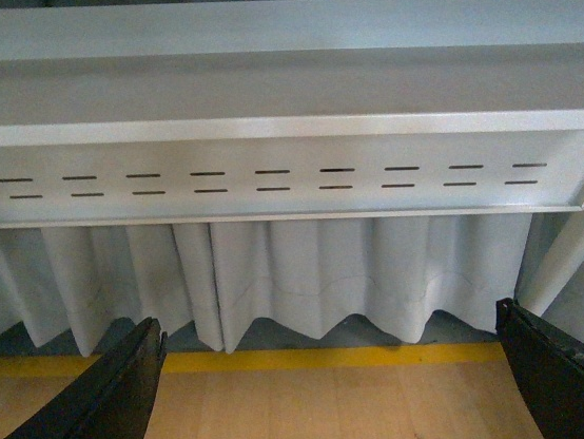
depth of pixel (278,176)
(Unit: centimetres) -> 51 cm from the camera.
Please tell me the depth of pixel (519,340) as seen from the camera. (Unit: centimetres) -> It's roughly 9 cm from the lens.
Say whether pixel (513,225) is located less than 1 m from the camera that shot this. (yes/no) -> yes
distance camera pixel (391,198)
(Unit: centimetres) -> Roughly 59 cm.
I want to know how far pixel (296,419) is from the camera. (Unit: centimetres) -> Estimated at 70 cm.
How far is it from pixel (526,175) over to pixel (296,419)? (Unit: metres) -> Somewhere around 0.52 m.
